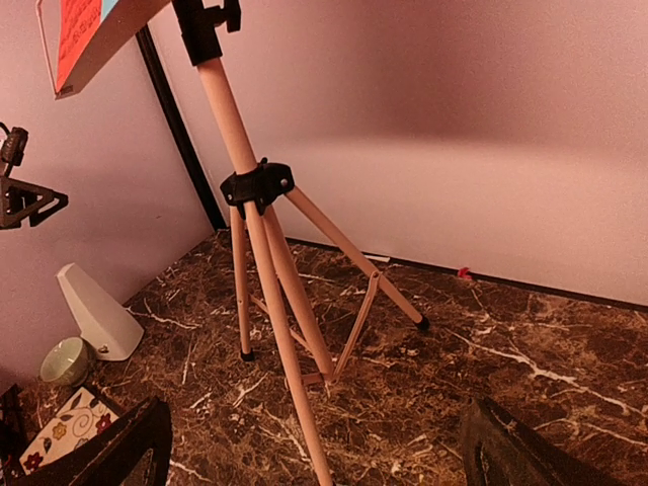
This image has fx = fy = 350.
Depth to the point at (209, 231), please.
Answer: 988 mm.
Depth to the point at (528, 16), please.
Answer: 287 mm.
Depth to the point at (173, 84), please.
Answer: 772 mm.
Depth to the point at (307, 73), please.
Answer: 525 mm.
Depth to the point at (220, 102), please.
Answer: 234 mm.
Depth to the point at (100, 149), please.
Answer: 699 mm.
